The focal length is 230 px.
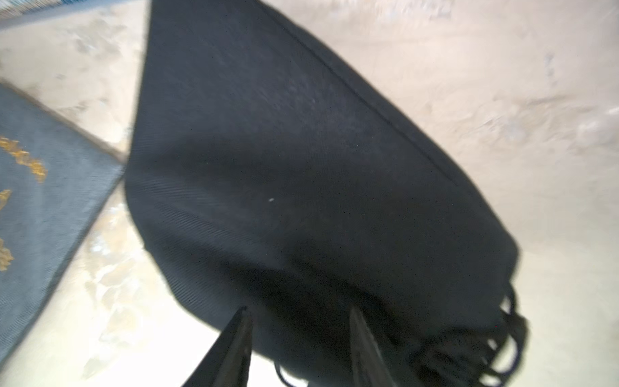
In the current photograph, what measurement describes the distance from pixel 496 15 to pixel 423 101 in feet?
0.304

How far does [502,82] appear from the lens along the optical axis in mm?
184

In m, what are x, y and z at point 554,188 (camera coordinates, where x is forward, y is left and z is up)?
(0.168, -0.174, 0.003)

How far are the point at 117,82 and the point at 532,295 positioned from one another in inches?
15.56

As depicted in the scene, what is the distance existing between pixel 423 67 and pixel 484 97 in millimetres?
51

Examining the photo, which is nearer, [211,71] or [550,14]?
[211,71]

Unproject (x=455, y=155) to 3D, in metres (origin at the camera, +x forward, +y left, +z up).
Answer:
(0.177, -0.111, 0.027)

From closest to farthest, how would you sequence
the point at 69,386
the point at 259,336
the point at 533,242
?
the point at 259,336, the point at 533,242, the point at 69,386

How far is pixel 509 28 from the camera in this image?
0.190 meters

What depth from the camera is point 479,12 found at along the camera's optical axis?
0.640 feet

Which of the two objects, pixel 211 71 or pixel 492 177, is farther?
pixel 492 177

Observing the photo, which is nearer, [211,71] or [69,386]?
[211,71]

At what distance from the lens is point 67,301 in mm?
197

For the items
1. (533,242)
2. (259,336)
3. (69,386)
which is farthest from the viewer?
(69,386)

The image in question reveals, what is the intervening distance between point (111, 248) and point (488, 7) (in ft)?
1.245

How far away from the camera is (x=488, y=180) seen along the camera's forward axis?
0.173 m

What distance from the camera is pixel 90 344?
0.188 m

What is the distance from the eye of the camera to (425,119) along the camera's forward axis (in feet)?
0.608

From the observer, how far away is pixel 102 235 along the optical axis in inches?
7.98

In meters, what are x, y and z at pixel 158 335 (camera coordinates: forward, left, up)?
(0.183, 0.124, -0.108)

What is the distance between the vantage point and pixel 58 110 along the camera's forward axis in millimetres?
232

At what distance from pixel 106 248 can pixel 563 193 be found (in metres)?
0.368

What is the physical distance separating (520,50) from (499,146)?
77mm
